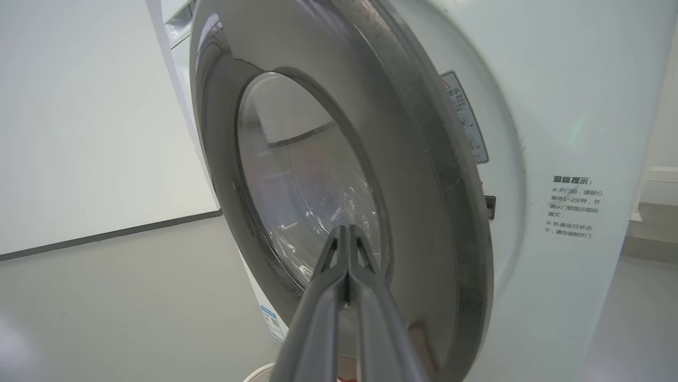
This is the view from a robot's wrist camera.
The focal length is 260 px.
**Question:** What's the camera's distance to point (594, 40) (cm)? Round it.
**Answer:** 16 cm or so.

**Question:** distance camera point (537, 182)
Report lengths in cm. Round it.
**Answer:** About 22 cm from the camera.

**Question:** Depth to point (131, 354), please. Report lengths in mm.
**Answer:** Roughly 856 mm from the viewpoint.

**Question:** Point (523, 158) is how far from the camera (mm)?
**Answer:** 230 mm or so.

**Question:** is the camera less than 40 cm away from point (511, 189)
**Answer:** yes

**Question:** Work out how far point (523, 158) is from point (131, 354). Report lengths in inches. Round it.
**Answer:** 46 in or so.

